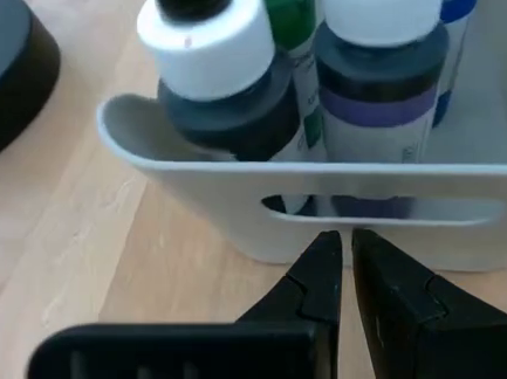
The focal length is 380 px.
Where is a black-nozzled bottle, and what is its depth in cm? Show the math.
Location: (227, 92)
Edges: (161, 79), (273, 45)
Span in the image = √((273 − 161)² + (79 − 45)²) = 117 px
True span ≈ 2.6 cm
Distance from the camera = focal length × true span ÷ span in the image = 380 × 2.6 ÷ 117 = 8.4 cm
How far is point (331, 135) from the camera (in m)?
0.112
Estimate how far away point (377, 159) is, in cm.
11.0
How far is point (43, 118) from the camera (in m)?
0.205
